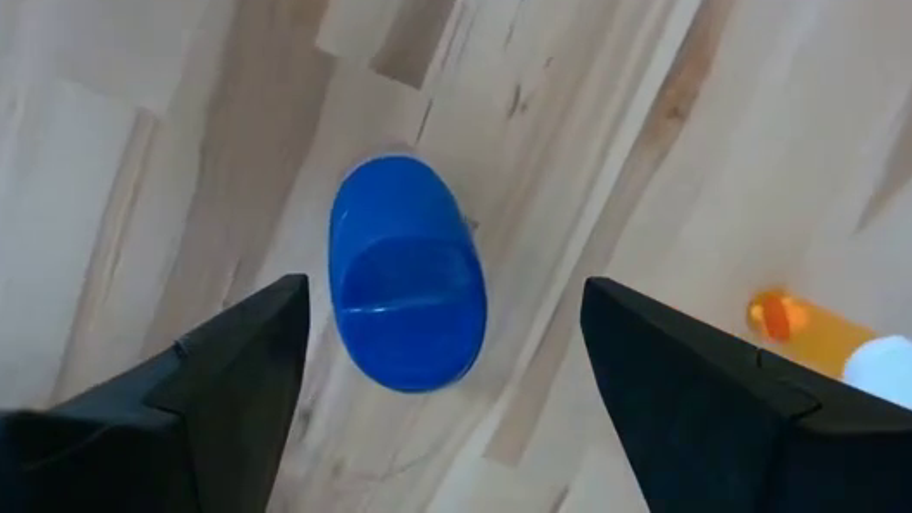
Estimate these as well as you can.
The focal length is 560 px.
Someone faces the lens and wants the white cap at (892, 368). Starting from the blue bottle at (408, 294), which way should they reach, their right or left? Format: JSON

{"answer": "left"}

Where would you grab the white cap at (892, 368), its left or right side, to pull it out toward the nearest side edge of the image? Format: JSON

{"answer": "right"}

